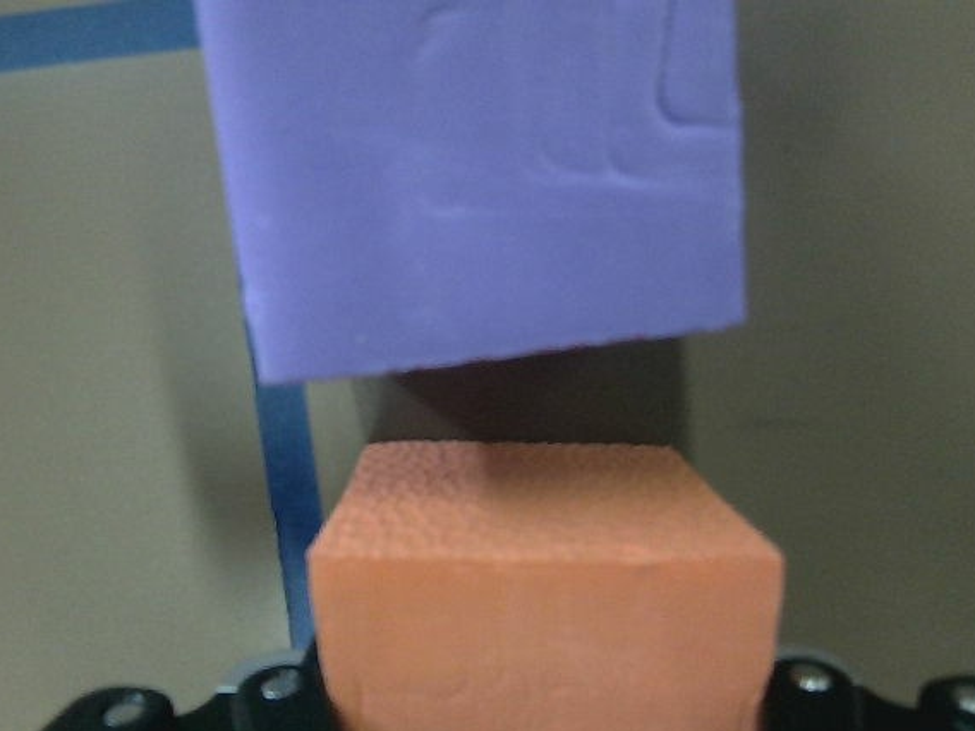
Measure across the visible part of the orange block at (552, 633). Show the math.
Physical size ≈ 5.8 cm
Endpoints: (318, 633), (775, 633)
Size in pixels = 775 − 318 = 457 px
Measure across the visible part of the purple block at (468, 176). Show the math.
Physical size ≈ 5.9 cm
Endpoints: (228, 192), (739, 160)
Size in pixels = √((739 − 228)² + (192 − 160)²) = 512 px
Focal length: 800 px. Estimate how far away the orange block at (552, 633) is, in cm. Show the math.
Depth = focal length × physical size / size in pixels = 800 × 5.8 / 457 = 10.2 cm
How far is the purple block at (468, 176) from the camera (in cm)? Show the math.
Depth = focal length × physical size / size in pixels = 800 × 5.9 / 512 = 9.2 cm
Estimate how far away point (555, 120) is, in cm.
9.1
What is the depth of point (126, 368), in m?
0.159
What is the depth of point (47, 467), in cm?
16.3
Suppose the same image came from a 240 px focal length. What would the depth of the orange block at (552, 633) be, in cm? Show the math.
Depth = focal length × physical size / size in pixels = 240 × 5.8 / 457 = 3.0 cm
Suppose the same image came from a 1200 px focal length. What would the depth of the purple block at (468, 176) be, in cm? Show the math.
Depth = focal length × physical size / size in pixels = 1200 × 5.9 / 512 = 13.8 cm
